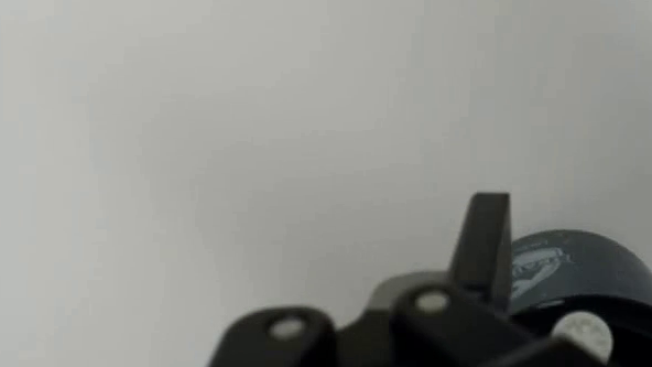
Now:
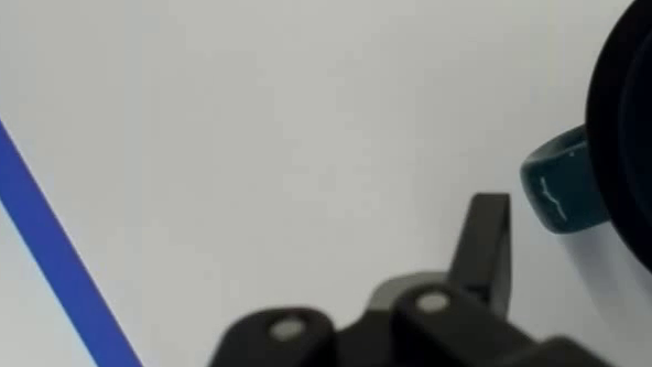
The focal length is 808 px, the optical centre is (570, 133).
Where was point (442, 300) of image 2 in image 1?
on the gripper
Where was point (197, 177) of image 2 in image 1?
out of view
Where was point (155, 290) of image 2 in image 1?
out of view
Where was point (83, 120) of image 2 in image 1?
out of view
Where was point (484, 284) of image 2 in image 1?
on the gripper
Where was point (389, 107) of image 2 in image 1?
out of view
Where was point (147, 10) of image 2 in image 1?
out of view
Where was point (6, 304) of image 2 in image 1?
out of view
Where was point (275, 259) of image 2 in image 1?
out of view
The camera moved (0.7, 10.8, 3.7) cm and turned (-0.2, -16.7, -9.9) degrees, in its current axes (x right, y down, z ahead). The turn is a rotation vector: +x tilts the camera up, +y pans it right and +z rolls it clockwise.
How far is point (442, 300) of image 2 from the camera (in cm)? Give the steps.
Match in image 1: it moves with the camera, so can't triangulate
Depth by eye ≈ 11.6 cm
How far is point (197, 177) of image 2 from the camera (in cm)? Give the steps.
Match in image 1: out of view, so can't triangulate
Depth by eye ≈ 34.8 cm
